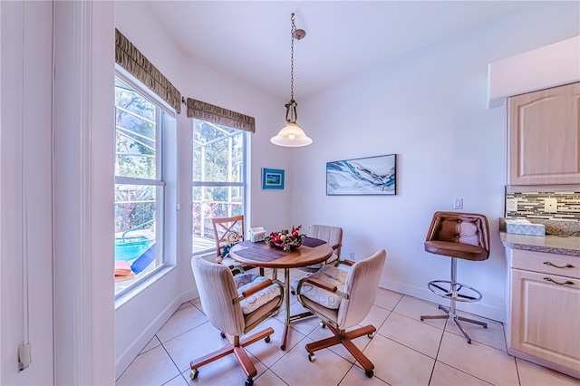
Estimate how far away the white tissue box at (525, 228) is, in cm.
190.6
